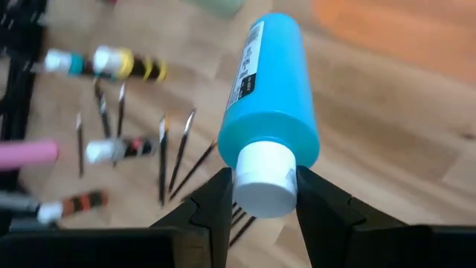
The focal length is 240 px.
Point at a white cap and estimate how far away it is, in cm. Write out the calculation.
Location: (265, 188)
Endpoints: (265, 141), (265, 217)
Span in the image = 217 - 141 = 76 px
Physical span ≈ 3.2 cm
Distance = focal length · physical span / span in the image = 240 · 3.2 / 76 = 10.1 cm
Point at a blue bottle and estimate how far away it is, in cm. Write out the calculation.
Location: (268, 136)
Endpoints: (222, 123), (313, 109)
Span in the image = √((313 - 222)² + (123 - 109)²) = 92 px
Physical span ≈ 4.5 cm
Distance = focal length · physical span / span in the image = 240 · 4.5 / 92 = 11.7 cm
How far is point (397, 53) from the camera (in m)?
0.245
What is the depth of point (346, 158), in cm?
27.4
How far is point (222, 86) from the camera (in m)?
0.339
